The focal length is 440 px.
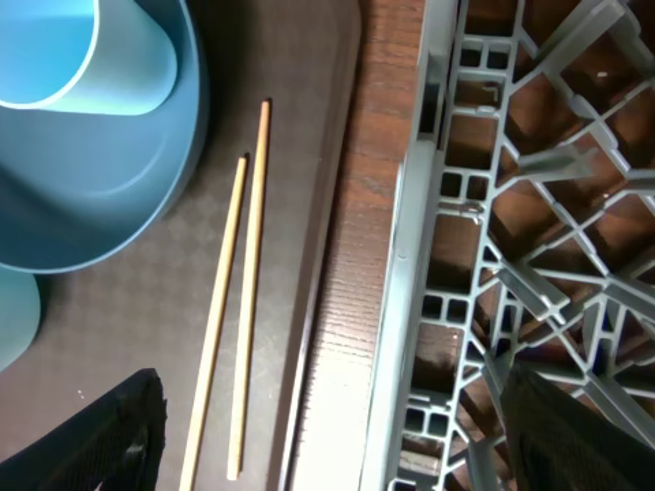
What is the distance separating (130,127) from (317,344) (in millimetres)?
177

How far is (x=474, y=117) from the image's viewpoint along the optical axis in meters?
0.234

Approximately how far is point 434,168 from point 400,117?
0.102 metres

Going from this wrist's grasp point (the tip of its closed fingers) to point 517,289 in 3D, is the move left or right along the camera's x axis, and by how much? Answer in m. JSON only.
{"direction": "right", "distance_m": 0.081}

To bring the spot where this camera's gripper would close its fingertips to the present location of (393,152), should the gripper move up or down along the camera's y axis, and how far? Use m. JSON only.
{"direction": "up", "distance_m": 0.087}

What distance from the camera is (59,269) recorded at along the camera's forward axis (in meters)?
0.246

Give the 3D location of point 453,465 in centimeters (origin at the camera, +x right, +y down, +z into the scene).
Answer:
(7.2, 12.6, 25.0)

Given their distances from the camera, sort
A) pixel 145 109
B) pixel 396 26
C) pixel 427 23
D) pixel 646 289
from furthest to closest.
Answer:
pixel 145 109 > pixel 396 26 > pixel 646 289 > pixel 427 23

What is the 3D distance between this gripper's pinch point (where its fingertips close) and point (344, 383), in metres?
0.184

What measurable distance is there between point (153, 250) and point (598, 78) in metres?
0.272

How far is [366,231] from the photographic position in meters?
0.257

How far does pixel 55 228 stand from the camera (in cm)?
28.0

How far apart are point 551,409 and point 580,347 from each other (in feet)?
0.602

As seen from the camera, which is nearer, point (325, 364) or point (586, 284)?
point (586, 284)

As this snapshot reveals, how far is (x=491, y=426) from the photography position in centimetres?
25.6

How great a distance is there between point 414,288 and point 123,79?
0.171m

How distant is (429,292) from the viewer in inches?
9.41

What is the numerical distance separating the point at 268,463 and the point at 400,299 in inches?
7.38

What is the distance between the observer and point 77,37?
0.811ft

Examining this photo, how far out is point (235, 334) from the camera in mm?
279

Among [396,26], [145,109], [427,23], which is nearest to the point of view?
[427,23]

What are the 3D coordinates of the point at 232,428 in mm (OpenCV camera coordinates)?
(-61, 118, 287)

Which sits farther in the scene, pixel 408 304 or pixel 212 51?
pixel 212 51

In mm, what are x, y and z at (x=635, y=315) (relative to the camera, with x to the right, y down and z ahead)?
(155, 35, 216)

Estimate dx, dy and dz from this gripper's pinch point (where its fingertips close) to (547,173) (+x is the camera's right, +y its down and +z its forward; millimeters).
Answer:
(84, -63, 76)

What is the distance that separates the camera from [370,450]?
16.7cm

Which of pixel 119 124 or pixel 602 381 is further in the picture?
pixel 119 124
